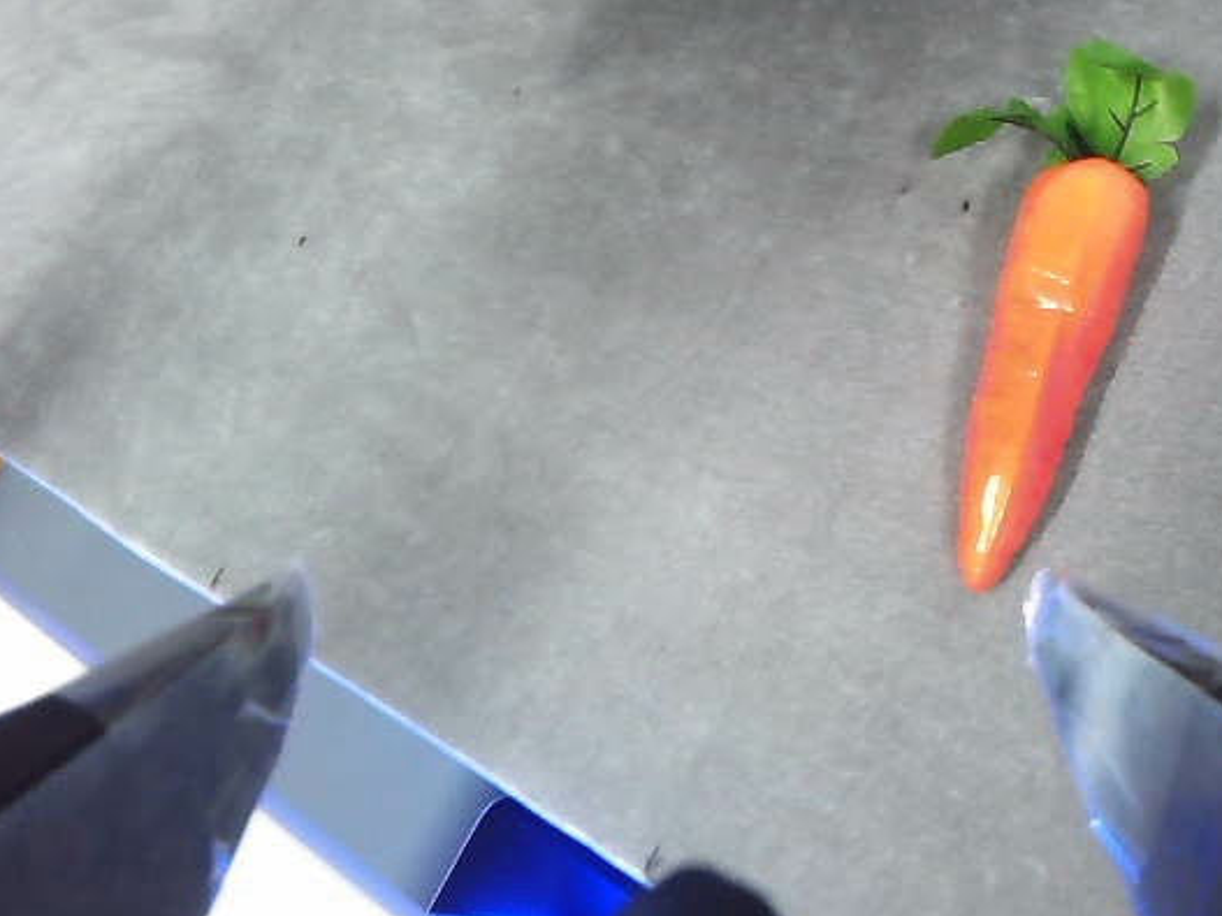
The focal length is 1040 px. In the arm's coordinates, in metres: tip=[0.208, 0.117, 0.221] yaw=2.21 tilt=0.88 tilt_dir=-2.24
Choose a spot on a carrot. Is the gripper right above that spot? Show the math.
Carrot: pixel (1121, 121)
Where the gripper would land: (883, 795)
Error right in the image ≈ 0.097 m
Error up in the image ≈ 0.199 m
Image right, in the arm's axes = (cos(yaw), sin(yaw)) = (cos(2.21), sin(2.21)) = (-0.597, 0.803)
Image up, in the arm's axes = (-sin(yaw), cos(yaw)) = (-0.803, -0.597)
Move = error right × image right + error up × image up = 0.097 × (-0.597, 0.803) + 0.199 × (-0.803, -0.597) = (-0.218, -0.041) m
Target = tip + move = (0.208, 0.117) + (-0.218, -0.041) = (-0.010, 0.076) m
Length of the move = √((-0.218)² + (-0.041)²) = 0.222 m
Lined up (within 0.02 m)? 0.222 ≥ 0.02, so no
